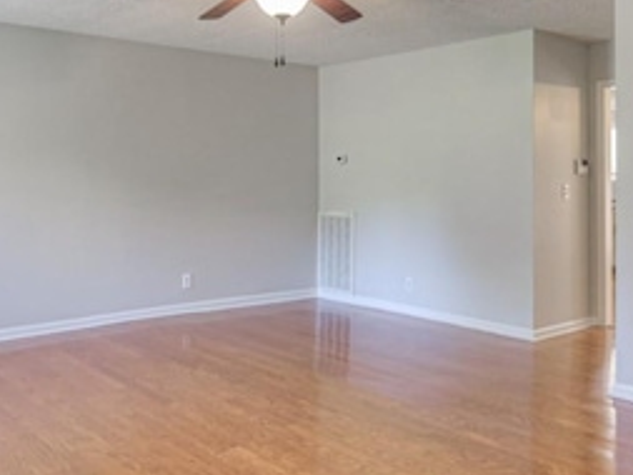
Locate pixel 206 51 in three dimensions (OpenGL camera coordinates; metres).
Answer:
(-0.99, 1.68, -6.31)

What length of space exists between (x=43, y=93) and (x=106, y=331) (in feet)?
6.30

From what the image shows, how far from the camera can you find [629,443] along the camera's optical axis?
3.50 m

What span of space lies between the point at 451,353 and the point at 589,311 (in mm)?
1601

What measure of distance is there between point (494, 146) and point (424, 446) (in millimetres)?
2965

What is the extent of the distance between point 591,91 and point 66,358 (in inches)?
180

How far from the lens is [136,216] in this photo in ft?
19.9

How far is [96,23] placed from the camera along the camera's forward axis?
5.18 meters

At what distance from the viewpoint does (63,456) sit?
130 inches

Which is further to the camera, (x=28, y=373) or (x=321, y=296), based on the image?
(x=321, y=296)

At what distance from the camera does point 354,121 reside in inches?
272

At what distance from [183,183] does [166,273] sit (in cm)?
80

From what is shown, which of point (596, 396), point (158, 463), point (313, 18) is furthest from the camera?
point (313, 18)

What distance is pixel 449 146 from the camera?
19.9 ft

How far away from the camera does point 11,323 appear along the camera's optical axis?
5.47m

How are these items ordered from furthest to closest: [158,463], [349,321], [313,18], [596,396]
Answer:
[349,321], [313,18], [596,396], [158,463]

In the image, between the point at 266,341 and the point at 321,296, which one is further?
the point at 321,296

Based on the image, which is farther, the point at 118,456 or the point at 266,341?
the point at 266,341

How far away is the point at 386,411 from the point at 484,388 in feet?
2.43

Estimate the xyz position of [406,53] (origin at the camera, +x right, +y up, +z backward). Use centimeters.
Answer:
(81, 167, -636)

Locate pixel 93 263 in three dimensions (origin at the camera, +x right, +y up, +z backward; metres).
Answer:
(-1.81, -0.20, -5.87)

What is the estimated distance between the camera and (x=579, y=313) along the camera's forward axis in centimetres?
598

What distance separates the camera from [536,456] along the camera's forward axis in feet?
11.0
